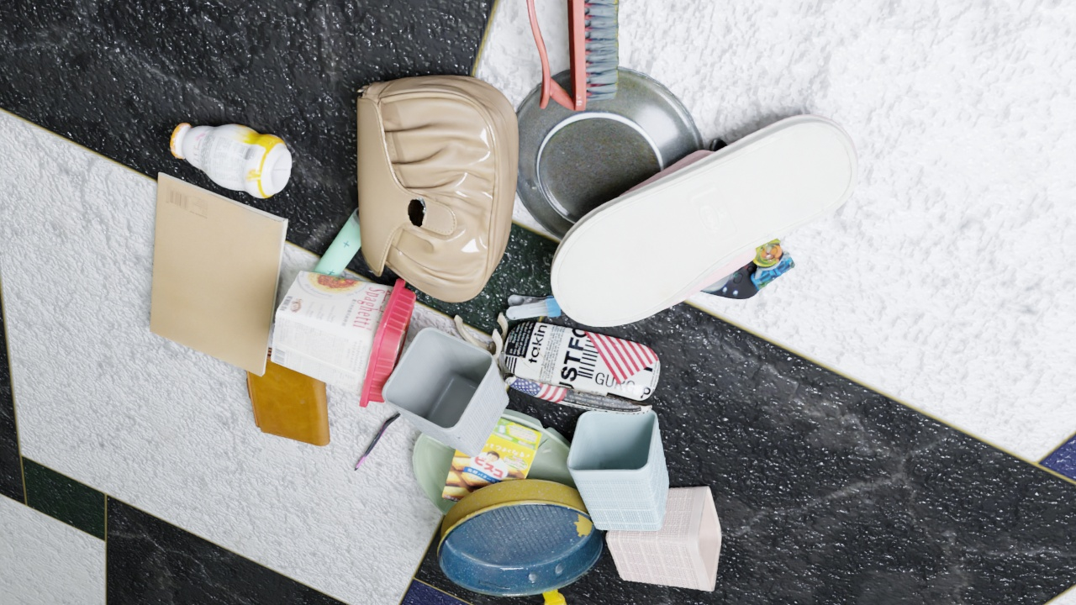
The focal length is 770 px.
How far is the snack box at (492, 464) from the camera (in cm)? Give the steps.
Opposite edges: (448, 471), (541, 438)
True span ≈ 11.5 cm
Apparent span = sqrt((541 - 448)^2 + (471 - 438)^2) = 99 px
Depth = focal length * true span / apparent span = 770 * 11.5 / 99 = 89.4 cm
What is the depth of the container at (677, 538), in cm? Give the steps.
Opposite edges: (605, 538), (721, 538)
True span ≈ 13.5 cm
Apparent span = 721 - 605 = 116 px
Depth = focal length * true span / apparent span = 770 * 13.5 / 116 = 89.6 cm
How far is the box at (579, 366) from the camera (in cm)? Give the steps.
Opposite edges: (497, 350), (657, 384)
True span ≈ 17.4 cm
Apparent span = sqrt((657 - 497)^2 + (384 - 350)^2) = 164 px
Depth = focal length * true span / apparent span = 770 * 17.4 / 164 = 81.7 cm
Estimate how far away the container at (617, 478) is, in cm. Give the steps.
Opposite edges: (617, 412), (617, 530)
True span ≈ 13.0 cm
Apparent span = 530 - 412 = 118 px
Depth = focal length * true span / apparent span = 770 * 13.0 / 118 = 84.8 cm
